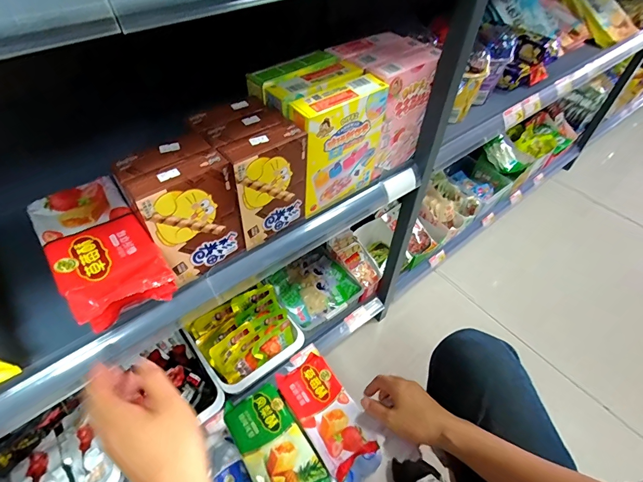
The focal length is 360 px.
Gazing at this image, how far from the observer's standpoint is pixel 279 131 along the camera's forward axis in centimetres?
44.4

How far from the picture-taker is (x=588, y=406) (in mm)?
968

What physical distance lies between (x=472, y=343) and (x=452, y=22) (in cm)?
46.5

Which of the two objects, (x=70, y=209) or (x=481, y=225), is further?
(x=481, y=225)

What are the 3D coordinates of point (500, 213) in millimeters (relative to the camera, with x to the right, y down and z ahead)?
(624, -97, 1269)

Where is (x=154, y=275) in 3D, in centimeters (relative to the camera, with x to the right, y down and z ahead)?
(-18.2, 3.7, 39.7)

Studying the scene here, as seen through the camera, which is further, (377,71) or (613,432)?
(613,432)

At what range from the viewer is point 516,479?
15.91 inches

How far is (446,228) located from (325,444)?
0.718m

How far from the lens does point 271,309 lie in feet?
2.789

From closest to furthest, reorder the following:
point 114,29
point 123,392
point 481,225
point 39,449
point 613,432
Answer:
point 114,29
point 123,392
point 39,449
point 613,432
point 481,225

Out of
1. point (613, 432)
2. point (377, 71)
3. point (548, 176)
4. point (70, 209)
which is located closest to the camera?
point (70, 209)

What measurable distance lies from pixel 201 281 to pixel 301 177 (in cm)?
19.4

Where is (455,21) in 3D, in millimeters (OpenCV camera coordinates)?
(194, -318, 527)

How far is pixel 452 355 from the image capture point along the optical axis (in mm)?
517

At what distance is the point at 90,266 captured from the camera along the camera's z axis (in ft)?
1.235

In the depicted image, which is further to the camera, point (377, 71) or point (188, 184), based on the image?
point (377, 71)

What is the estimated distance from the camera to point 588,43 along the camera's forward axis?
1106mm

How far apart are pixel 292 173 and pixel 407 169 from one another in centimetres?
27.9

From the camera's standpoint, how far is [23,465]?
0.683 metres

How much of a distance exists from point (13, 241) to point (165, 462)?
0.437 metres

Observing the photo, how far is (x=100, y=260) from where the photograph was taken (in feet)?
1.258

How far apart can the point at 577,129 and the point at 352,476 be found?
1529mm
